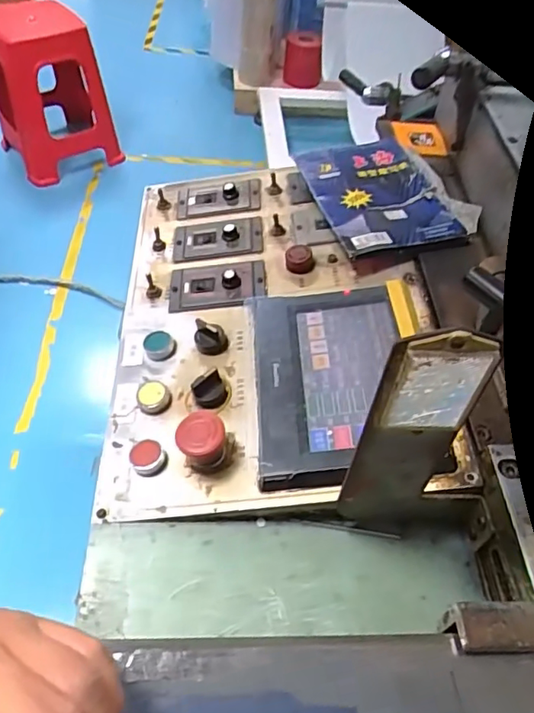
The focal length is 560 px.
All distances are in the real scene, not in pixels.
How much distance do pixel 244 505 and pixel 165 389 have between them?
12.9cm

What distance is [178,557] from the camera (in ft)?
1.384

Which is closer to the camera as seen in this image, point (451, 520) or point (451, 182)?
point (451, 520)

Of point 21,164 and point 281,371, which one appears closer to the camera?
point 281,371

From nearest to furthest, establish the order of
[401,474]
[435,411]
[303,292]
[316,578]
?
[435,411] < [401,474] < [316,578] < [303,292]

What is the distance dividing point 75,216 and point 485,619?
7.073 ft

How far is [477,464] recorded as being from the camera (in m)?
0.420

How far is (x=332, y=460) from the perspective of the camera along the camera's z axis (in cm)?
42.5

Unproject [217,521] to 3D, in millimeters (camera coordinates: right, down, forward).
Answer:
(-38, 128, 436)

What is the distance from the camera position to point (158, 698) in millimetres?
236

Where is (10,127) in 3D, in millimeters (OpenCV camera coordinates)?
(-982, -874, 2134)

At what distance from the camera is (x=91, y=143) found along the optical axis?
7.314ft

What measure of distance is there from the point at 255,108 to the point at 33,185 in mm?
1133

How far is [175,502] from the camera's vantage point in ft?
1.434

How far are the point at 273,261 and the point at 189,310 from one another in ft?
0.338

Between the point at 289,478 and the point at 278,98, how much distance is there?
2.485m

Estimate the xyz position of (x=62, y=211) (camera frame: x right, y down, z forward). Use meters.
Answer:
(-0.782, -0.554, 2.138)

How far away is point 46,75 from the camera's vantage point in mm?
2190

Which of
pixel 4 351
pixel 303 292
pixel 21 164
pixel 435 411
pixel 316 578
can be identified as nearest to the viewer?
pixel 435 411

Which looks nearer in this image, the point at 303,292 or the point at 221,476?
the point at 221,476

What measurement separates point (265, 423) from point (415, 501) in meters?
0.130

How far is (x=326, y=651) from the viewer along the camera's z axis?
0.250 metres

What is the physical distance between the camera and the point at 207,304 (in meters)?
0.563
